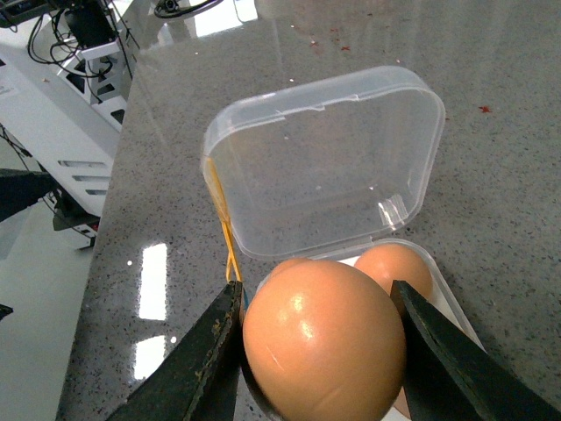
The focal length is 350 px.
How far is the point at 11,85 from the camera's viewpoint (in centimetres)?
101.3

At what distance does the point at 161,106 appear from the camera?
0.455 metres

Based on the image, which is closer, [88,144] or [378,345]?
[378,345]

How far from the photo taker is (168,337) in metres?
0.229

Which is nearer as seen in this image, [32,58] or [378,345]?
[378,345]

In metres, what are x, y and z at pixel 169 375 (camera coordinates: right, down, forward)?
(-0.021, 0.030, 0.064)

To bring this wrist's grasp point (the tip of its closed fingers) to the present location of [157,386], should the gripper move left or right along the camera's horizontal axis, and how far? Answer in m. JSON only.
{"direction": "left", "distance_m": 0.030}

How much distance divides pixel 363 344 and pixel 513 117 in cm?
33.5

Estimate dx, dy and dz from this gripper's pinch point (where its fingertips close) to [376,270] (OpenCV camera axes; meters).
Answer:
(0.039, 0.005, 0.071)

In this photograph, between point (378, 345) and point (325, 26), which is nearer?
point (378, 345)

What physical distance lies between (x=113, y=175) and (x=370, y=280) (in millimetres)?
347

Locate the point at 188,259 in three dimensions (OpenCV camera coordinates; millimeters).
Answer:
(-71, 34, 270)

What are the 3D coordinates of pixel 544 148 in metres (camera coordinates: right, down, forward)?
(0.217, -0.054, 0.285)

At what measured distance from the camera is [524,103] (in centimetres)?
33.0

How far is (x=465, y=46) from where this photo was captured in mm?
430

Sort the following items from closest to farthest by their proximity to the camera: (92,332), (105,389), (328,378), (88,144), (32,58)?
1. (328,378)
2. (105,389)
3. (92,332)
4. (32,58)
5. (88,144)

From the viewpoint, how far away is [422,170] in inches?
6.61

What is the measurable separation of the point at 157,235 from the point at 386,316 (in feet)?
0.821

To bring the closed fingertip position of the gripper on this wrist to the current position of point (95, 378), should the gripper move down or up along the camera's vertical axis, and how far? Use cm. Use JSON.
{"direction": "down", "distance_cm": 8.1}

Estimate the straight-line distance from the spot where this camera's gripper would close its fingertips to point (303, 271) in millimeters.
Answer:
18

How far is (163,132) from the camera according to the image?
410 mm

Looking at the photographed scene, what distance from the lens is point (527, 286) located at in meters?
0.210

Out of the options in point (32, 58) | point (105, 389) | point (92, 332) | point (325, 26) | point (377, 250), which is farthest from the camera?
point (32, 58)

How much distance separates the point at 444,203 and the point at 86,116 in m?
1.222

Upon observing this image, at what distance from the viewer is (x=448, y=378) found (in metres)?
0.067

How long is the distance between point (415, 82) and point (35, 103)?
126.6cm

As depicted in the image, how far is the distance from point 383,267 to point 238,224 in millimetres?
76
